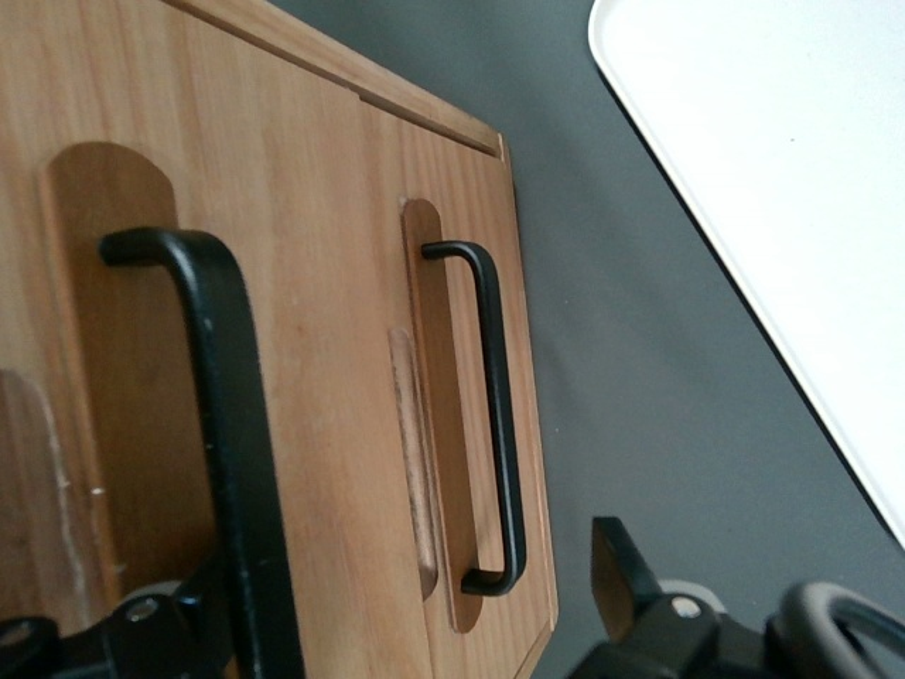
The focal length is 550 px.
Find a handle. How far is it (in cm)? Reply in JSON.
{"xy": [202, 268], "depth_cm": 11.0}
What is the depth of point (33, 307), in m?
0.110
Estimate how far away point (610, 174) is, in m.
0.339
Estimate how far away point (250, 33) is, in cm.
17.0
